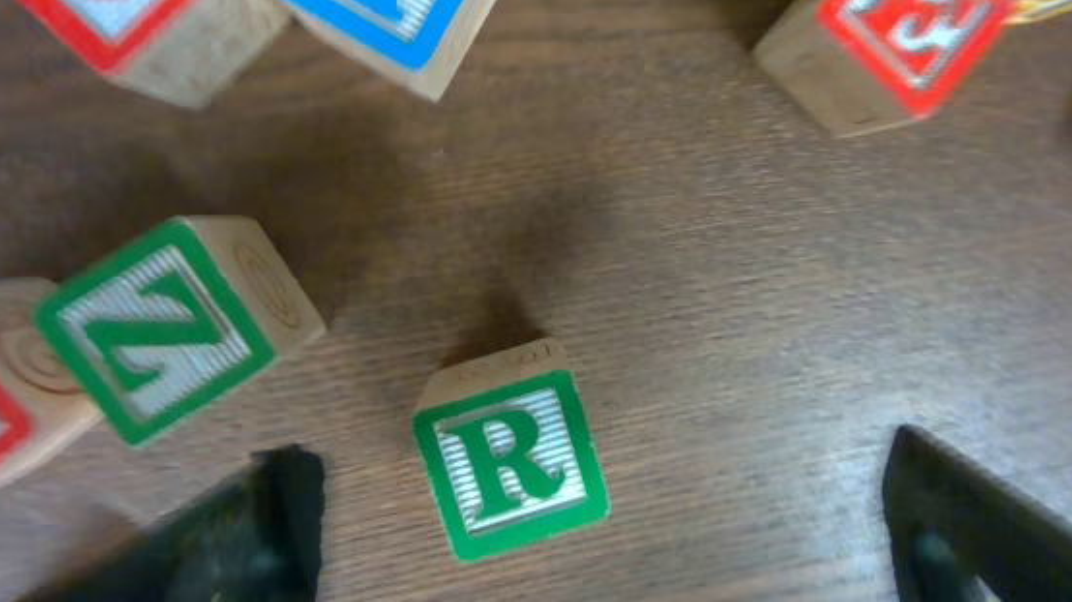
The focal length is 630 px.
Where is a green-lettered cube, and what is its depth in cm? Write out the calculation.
Location: (180, 318)
Edge pixels: (131, 244), (224, 394)
Apparent size = √((224 - 131)² + (394 - 244)²) = 176 px
True size ≈ 3.0 cm
Depth = focal length · true size / apparent size = 630 · 3.0 / 176 = 10.7 cm
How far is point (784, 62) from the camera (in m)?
0.139
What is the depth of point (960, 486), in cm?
7.7
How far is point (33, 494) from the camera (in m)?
0.135
